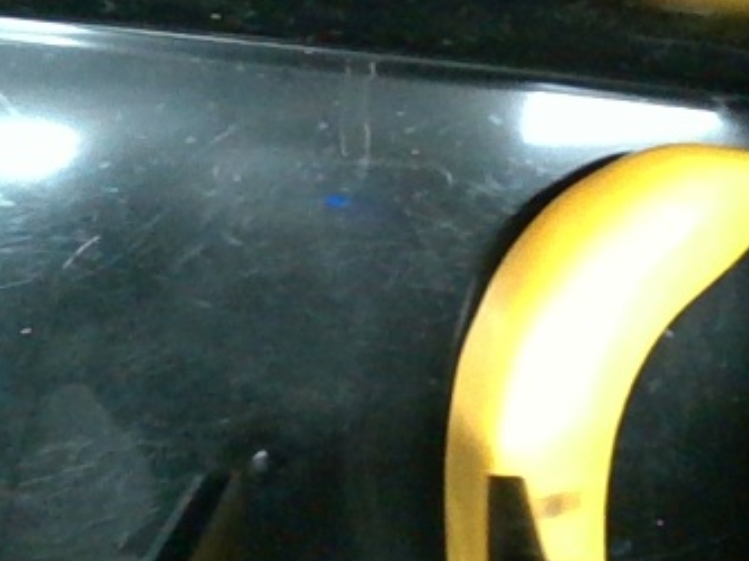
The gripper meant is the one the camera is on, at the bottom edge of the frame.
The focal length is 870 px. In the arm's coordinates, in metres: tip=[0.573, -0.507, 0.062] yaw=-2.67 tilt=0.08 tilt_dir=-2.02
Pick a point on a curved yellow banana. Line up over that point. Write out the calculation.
Curved yellow banana: pixel (633, 242)
Going straight down, the gripper lands at: (359, 450)
Offset right in the picture ≈ 0.063 m
Offset up in the picture ≈ 0.055 m
Picture right, in the arm's axes = (cos(yaw), sin(yaw)) = (cos(-2.67), sin(-2.67)) = (-0.891, -0.454)
Picture up, in the arm's axes = (-sin(yaw), cos(yaw)) = (0.454, -0.891)
Move = offset right × picture right + offset up × picture up = 0.063 × (-0.891, -0.454) + 0.055 × (0.454, -0.891) = (-0.031, -0.078) m
New position = tip + move = (0.573, -0.507) + (-0.031, -0.078) = (0.542, -0.585) m
Length of the move = √((-0.031)² + (-0.078)²) = 0.084 m
Lined up before moving (within 0.02 m)? 0.084 ≥ 0.02, so no
